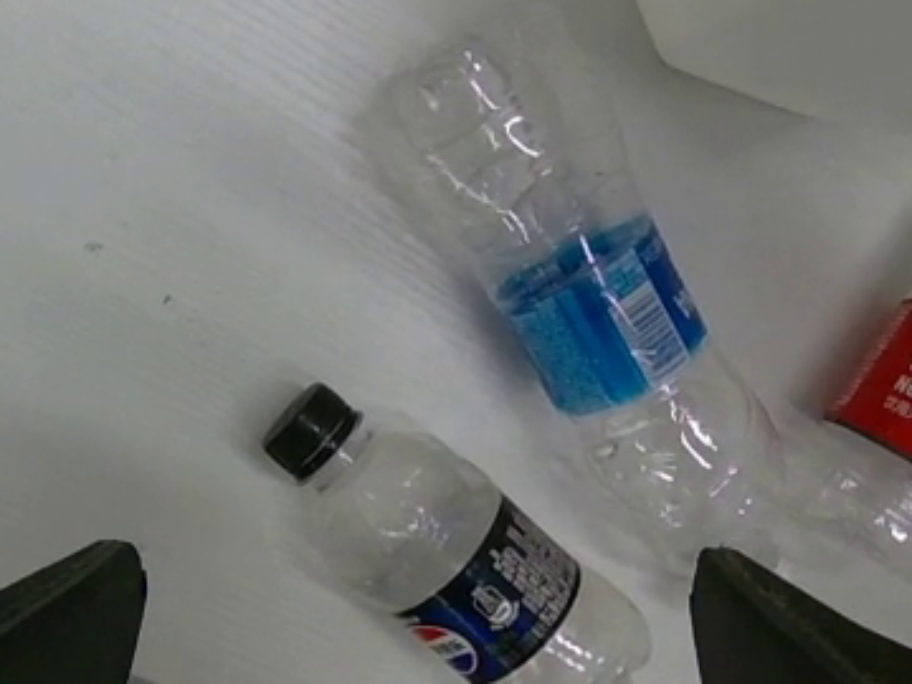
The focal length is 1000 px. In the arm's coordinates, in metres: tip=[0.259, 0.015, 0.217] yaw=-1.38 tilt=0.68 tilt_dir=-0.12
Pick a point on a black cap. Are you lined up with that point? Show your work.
Black cap: pixel (317, 421)
Spot straight below the gripper: (291, 361)
Offset right in the image ≈ 0.005 m
Offset up in the image ≈ -0.014 m
Image right, in the arm's axes = (cos(yaw), sin(yaw)) = (cos(-1.38), sin(-1.38)) = (0.190, -0.982)
Image up, in the arm's axes = (-sin(yaw), cos(yaw)) = (0.982, 0.190)
Move = offset right × image right + offset up × image up = 0.005 × (0.190, -0.982) + (-0.014) × (0.982, 0.190) = (-0.013, -0.008) m
Target = tip + move = (0.259, 0.015) + (-0.013, -0.008) = (0.246, 0.007) m
Distance to move = √((-0.013)² + (-0.008)²) = 0.015 m
Lined up (within 0.02 m)? 0.015 < 0.02, so yes
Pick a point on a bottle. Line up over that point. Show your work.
Bottle: pixel (411, 528)
Spot straight below the gripper: (291, 361)
Offset right in the image ≈ 0.034 m
Offset up in the image ≈ -0.049 m
Image right, in the arm's axes = (cos(yaw), sin(yaw)) = (cos(-1.38), sin(-1.38)) = (0.190, -0.982)
Image up, in the arm's axes = (-sin(yaw), cos(yaw)) = (0.982, 0.190)
Move = offset right × image right + offset up × image up = 0.034 × (0.190, -0.982) + (-0.049) × (0.982, 0.190) = (-0.042, -0.043) m
Target = tip + move = (0.259, 0.015) + (-0.042, -0.043) = (0.217, -0.028) m
Distance to move = √((-0.042)² + (-0.043)²) = 0.060 m
Lined up already (within 0.02 m)? 0.060 ≥ 0.02, so no
